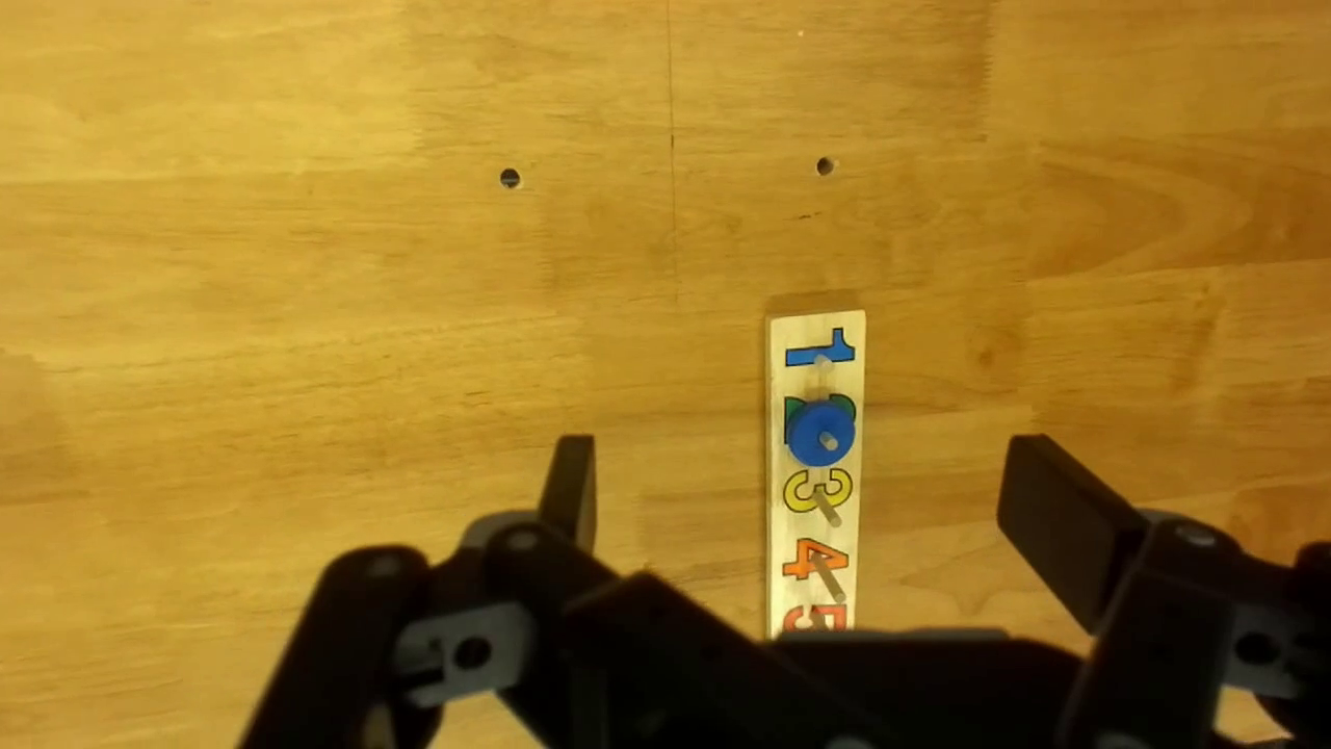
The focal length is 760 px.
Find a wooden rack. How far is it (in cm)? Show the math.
Pixel: (779, 519)
Edges: (766, 473), (861, 473)
Apparent span = 861 − 766 = 95 px
Physical span ≈ 5.7 cm
Distance = focal length × physical span ÷ apparent span = 760 × 5.7 ÷ 95 = 45.6 cm
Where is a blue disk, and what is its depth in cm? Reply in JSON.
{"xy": [819, 432], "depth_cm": 42.3}
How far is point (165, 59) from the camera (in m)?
0.34
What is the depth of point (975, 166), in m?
0.41
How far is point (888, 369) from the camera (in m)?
0.44
